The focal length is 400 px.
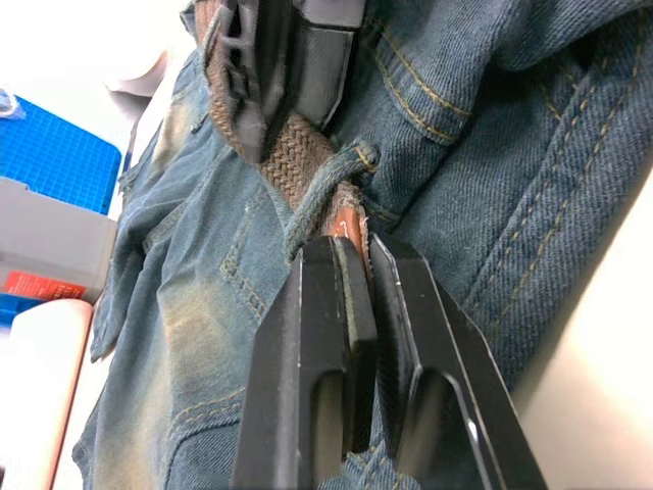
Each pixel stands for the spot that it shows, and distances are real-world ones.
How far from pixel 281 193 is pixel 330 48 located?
54mm

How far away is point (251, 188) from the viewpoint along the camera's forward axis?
8.43 inches

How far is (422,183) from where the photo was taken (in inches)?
4.45

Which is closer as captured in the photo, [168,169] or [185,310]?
[185,310]

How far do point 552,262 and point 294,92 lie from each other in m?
0.100

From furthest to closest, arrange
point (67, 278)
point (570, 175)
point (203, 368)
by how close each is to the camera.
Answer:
point (67, 278), point (203, 368), point (570, 175)

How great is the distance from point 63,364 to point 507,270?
476 mm

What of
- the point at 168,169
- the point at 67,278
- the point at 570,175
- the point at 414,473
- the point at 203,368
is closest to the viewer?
the point at 414,473

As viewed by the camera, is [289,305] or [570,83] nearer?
[289,305]

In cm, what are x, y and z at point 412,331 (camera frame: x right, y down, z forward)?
(1.4, 1.4, 6.2)

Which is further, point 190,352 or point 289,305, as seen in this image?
point 190,352

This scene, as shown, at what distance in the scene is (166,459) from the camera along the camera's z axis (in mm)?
152

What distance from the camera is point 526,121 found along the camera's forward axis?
0.100m

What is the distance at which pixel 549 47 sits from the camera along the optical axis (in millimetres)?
90

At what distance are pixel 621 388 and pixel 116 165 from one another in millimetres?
752

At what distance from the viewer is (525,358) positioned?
0.085 metres

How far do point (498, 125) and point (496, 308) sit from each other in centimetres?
4.8

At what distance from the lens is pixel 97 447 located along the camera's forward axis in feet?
0.825

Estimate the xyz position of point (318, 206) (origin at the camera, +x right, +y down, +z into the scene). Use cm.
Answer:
(-0.1, -1.1, 12.1)

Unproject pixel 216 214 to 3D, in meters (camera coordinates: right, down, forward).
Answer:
(-0.062, -0.017, 0.236)

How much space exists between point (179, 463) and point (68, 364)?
35.9 centimetres

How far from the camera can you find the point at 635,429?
7.0cm

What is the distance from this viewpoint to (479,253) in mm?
96
